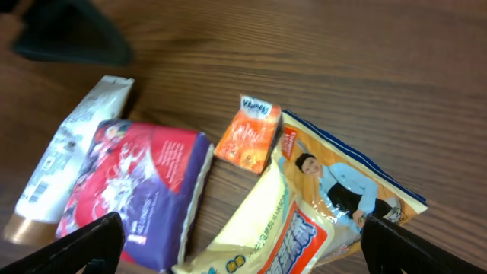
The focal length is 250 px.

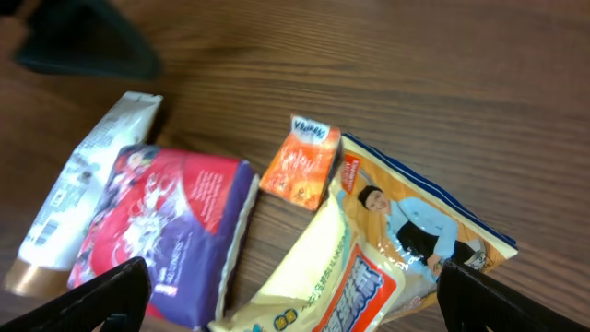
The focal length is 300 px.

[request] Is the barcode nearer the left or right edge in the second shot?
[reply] left
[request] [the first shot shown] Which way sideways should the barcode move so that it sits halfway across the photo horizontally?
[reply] right
